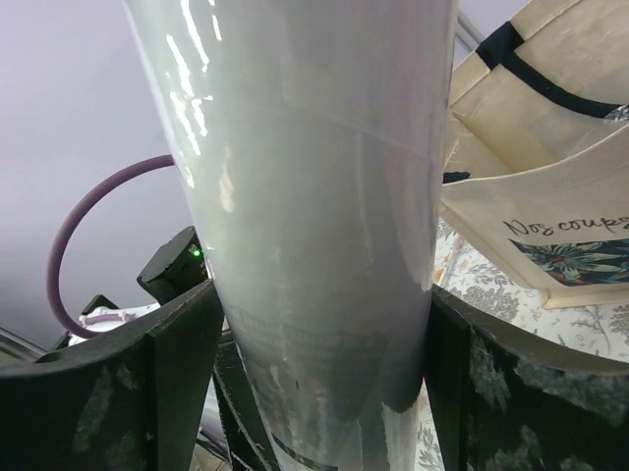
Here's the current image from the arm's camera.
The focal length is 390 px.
Estimate depth: the tube at pixel [302, 107]. Answer in inches. Answer in JSON. -> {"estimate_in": 2.9}
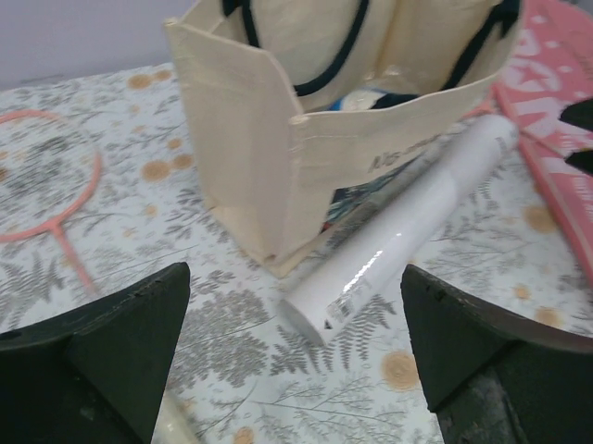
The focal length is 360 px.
Estimate depth: the white tube at pixel [336, 291]. Answer in inches. Answer in JSON. -> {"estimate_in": 14.4}
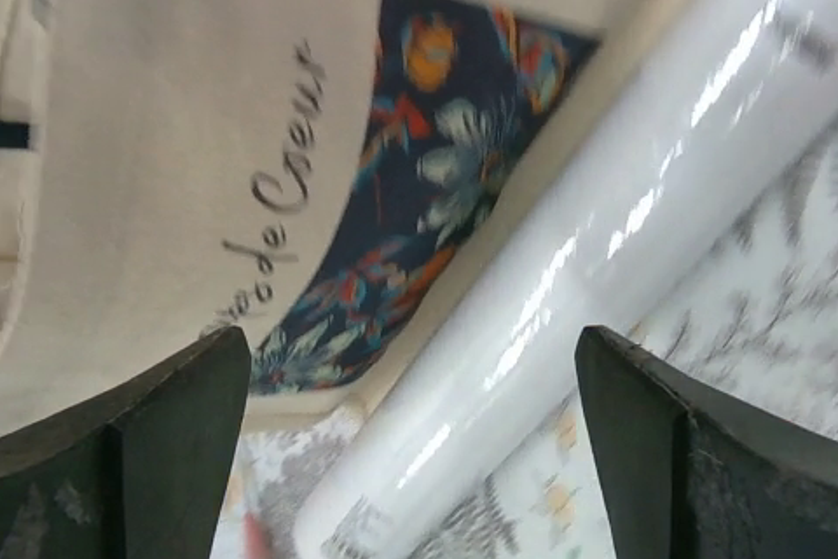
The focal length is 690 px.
Estimate depth: the floral cloth at pixel [472, 77]. Answer in inches. Answer in JSON. -> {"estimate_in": 10.2}
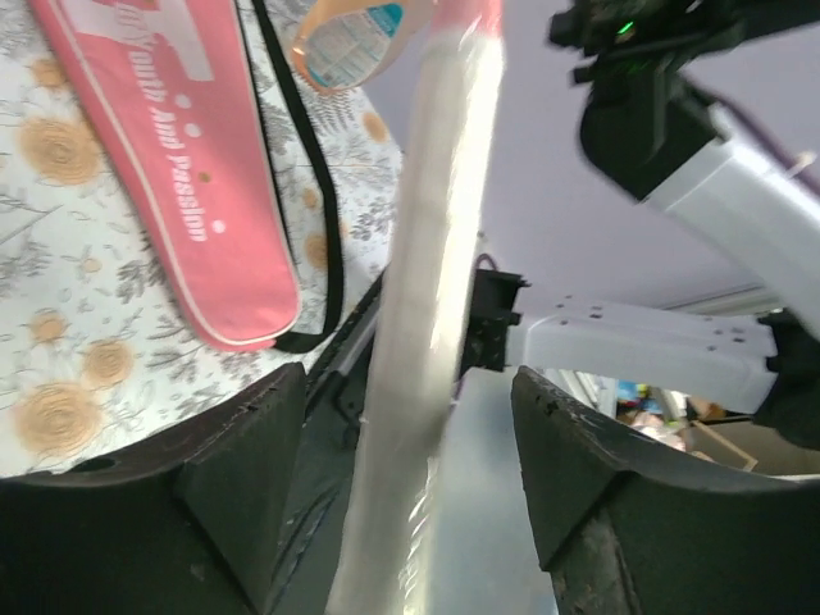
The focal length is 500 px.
Estimate depth: the long white tube at pixel [426, 297]. Answer in inches. Answer in JSON. -> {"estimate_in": 5.1}
